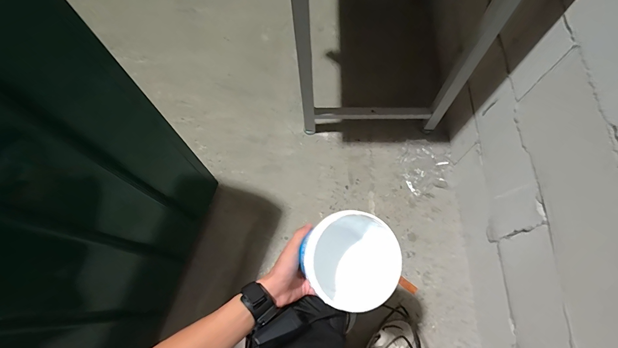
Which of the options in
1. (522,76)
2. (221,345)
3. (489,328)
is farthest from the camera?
(489,328)

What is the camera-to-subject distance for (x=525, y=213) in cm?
74.7

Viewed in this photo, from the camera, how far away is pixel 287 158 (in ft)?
3.754

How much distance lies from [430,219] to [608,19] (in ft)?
2.212

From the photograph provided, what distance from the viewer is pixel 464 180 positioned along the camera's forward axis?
41.48 inches

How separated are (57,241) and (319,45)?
1.021 m

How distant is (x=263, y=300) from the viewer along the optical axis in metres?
0.457

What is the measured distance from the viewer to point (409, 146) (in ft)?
3.752

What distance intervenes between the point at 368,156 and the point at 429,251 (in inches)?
14.61

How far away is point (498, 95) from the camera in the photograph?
848 mm

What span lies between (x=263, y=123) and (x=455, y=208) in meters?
0.716

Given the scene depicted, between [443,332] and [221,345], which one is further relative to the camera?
[443,332]

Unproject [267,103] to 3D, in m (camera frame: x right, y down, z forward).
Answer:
(-0.149, -0.253, 1.174)

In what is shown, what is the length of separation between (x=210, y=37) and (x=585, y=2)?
1177 millimetres

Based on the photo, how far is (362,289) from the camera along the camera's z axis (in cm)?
45.1

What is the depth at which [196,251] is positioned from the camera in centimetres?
88.9

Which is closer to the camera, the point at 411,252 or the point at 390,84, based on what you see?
the point at 411,252

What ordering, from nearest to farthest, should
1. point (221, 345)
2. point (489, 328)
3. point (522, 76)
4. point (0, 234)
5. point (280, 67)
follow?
point (221, 345), point (0, 234), point (522, 76), point (489, 328), point (280, 67)

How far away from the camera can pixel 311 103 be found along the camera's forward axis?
3.370 feet

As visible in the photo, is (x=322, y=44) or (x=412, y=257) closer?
(x=412, y=257)

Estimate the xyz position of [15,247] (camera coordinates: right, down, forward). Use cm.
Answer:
(-60.7, 15.2, 67.2)

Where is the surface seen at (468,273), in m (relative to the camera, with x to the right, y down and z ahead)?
(0.494, 0.310, 1.009)

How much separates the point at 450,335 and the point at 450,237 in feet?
0.949
